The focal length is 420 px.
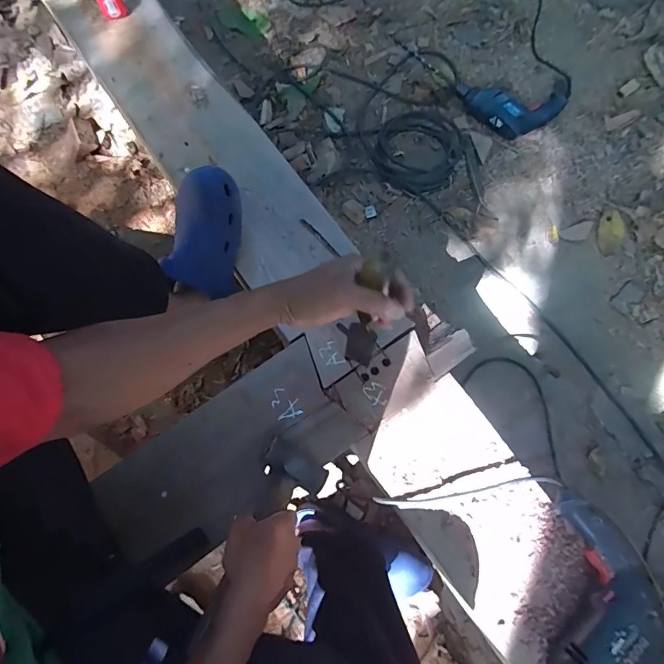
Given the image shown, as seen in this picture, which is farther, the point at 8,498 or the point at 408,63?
the point at 408,63

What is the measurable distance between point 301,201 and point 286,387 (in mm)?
302

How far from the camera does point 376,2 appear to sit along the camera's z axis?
3.583 feet

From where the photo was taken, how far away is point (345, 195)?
0.969m

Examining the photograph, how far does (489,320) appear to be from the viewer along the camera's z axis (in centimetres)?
89.1

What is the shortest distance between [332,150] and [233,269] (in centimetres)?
51.4

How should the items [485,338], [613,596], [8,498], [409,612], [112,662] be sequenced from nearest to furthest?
[112,662], [8,498], [613,596], [409,612], [485,338]

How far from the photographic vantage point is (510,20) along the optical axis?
109.2 centimetres

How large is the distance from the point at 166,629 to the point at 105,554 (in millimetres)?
93

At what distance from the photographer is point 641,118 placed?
102.1 cm

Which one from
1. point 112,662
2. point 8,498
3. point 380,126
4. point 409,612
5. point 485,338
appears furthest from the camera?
point 380,126

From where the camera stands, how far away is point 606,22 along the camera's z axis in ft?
3.585

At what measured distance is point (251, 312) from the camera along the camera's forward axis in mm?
409

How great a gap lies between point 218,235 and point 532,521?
1.893 ft

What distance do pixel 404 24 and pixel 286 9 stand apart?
313 mm

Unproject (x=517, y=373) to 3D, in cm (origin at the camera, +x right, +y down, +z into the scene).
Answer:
(38.4, 8.5, 86.6)

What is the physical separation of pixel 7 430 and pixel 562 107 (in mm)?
1217

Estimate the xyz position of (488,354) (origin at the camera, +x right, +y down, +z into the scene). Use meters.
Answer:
(0.324, 0.047, 0.867)

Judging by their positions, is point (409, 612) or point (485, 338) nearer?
point (409, 612)

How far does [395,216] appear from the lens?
3.173 ft

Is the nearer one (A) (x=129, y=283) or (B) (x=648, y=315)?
(A) (x=129, y=283)

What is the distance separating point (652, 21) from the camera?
3.584 ft

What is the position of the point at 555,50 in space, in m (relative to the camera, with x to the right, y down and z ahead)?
(0.582, -0.733, 1.086)
